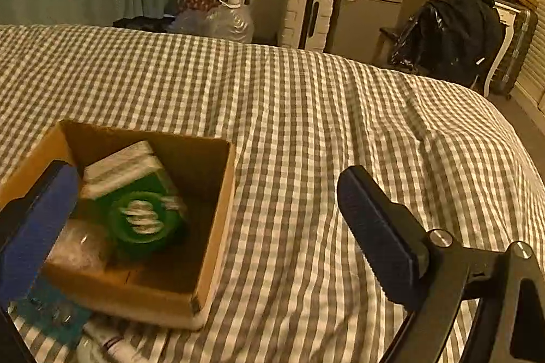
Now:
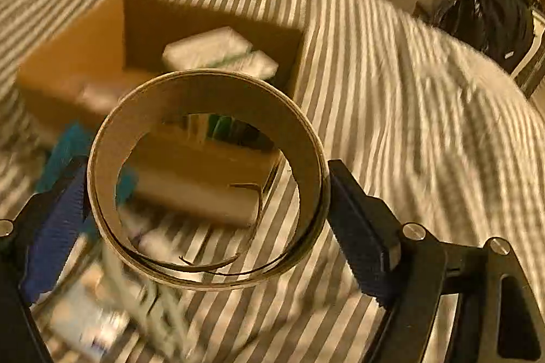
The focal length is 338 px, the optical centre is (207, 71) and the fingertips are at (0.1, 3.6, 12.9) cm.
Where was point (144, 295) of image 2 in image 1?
out of view
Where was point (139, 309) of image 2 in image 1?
out of view
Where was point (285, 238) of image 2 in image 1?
[235, 335]
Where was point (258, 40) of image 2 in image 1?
[179, 157]
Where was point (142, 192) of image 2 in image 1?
[103, 311]
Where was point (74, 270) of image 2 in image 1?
out of view
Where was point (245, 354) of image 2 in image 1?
out of view
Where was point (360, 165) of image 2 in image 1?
[305, 256]
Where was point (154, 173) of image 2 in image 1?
[104, 302]
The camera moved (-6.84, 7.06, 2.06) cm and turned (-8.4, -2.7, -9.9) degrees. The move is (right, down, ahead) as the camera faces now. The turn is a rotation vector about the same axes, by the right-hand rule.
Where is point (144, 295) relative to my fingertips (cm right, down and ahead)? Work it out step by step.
Same point in image 1: out of view, so can't triangulate
Estimated depth ≈ 21.5 cm
Right of the camera ≈ -4.9 cm
Down from the camera ≈ 17.4 cm
Offset = (right, down, depth) − fingertips = (-4.9, 17.4, 21.5) − (0.1, 3.6, 12.9) = (-5.0, 13.8, 8.6) cm
Would closing now pinch that exact spot? no
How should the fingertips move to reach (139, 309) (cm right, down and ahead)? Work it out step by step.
Same point in image 1: out of view, so can't triangulate
Estimated depth ≈ 20.0 cm
Right of the camera ≈ -5.0 cm
Down from the camera ≈ 17.7 cm
Offset = (right, down, depth) − fingertips = (-5.0, 17.7, 20.0) − (0.1, 3.6, 12.9) = (-5.1, 14.1, 7.1) cm
Would closing now pinch that exact spot? no
